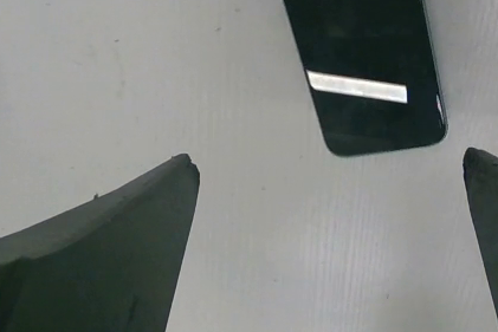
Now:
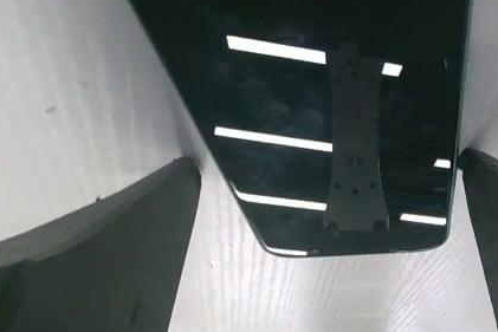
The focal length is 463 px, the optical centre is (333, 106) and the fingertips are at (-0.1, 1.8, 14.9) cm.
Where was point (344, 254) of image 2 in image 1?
[372, 152]
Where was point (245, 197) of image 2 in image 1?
[316, 87]
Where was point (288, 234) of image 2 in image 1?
[341, 126]
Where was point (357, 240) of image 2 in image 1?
[383, 135]
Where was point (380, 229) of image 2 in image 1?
[398, 119]
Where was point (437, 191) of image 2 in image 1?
[427, 76]
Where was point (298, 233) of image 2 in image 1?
[347, 124]
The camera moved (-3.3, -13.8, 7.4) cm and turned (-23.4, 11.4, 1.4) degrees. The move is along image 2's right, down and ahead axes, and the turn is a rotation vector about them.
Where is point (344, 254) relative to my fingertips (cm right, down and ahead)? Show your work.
In image 1: (372, 152)
Lens distortion: small
With the camera's turn undone = (372, 152) rotated by (23.4, -11.4, -1.4) degrees = (277, -43)
Parallax in y = -43 - 254 = -297 px
Pixels from centre = -43 - 106 = -149 px
Depth = (focal length * move down - pixels from centre * move ahead) / parallax = (463 * (-13.8) - (-149) * 7.4) / (-297) = (-6389.4 - (-1102.6)) / (-297) = -5286.8 / (-297) = 17.8 cm
Right of the camera = (x - centre x) * depth / focal length = (344 - 333) * 17.8 / 463 = 0.4 cm
Down from the camera = (y - centre y) * depth / focal length = (254 - 106) * 17.8 / 463 = 5.7 cm
Offset = (right, down, depth) - fingertips = (0.4, 5.7, 17.8) - (-0.1, 1.8, 14.9) = (0.5, 3.9, 2.9) cm
If I closed now, would that point be between the fingertips? no
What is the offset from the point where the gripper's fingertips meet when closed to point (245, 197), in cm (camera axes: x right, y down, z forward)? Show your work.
In image 1: (316, 87)
Lens distortion: small
With the camera's turn undone = (316, 87) rotated by (23.4, -11.4, -1.4) degrees = (210, -120)
Parallax in y = -120 - 197 = -317 px
Pixels from centre = -120 - 106 = -226 px
Depth = (focal length * move down - pixels from centre * move ahead) / parallax = (463 * (-13.8) - (-226) * 7.4) / (-317) = (-6389.4 - (-1672.4)) / (-317) = -4717 / (-317) = 14.9 cm
Right of the camera = (x - centre x) * depth / focal length = (245 - 333) * 14.9 / 463 = -2.8 cm
Down from the camera = (y - centre y) * depth / focal length = (197 - 106) * 14.9 / 463 = 2.9 cm
Offset = (right, down, depth) - fingertips = (-2.8, 2.9, 14.9) - (-0.1, 1.8, 14.9) = (-2.7, 1.1, 0.0) cm
If I closed now, would that point be between the fingertips? maybe
